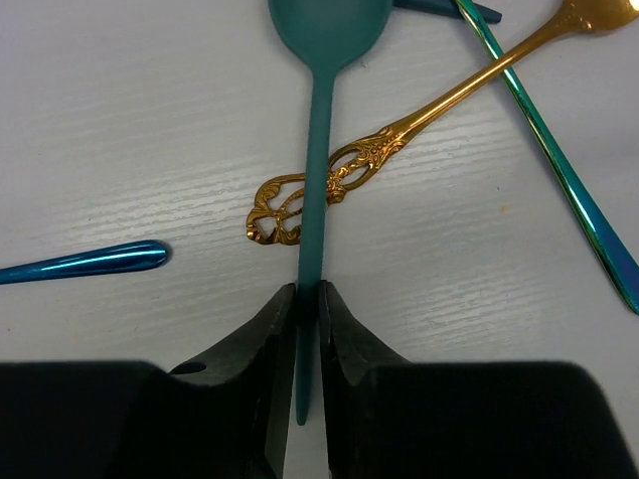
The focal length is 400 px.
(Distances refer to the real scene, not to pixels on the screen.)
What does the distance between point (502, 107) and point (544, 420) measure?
14.2 centimetres

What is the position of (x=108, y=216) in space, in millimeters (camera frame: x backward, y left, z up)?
(-151, 80, 9)

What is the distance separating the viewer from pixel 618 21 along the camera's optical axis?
14.2 cm

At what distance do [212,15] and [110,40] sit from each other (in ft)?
0.129

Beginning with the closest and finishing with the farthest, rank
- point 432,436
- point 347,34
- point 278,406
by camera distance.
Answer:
point 432,436 → point 278,406 → point 347,34

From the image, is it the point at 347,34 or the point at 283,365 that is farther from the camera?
the point at 347,34

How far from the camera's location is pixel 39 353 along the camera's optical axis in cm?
15.4

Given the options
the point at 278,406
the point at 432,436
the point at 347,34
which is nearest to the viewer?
the point at 432,436

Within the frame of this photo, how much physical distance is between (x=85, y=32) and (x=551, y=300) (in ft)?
0.667

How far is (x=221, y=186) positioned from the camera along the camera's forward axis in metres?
0.150

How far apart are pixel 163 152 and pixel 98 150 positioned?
0.025 m

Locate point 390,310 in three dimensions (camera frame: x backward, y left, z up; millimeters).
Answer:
(-153, -27, -27)

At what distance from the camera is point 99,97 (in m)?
0.148

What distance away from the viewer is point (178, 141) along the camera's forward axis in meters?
0.149

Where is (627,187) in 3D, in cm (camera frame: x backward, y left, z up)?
(-14.8, -11.7, 2.0)

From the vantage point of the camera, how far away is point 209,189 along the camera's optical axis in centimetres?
15.0

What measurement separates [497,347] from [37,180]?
0.616 ft

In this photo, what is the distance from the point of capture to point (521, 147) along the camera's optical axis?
0.485 ft

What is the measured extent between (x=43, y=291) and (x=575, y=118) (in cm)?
21.3

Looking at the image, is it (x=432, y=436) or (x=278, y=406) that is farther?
(x=278, y=406)

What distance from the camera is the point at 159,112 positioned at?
14.9cm

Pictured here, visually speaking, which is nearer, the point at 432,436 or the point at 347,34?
the point at 432,436

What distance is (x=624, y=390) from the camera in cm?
15.3
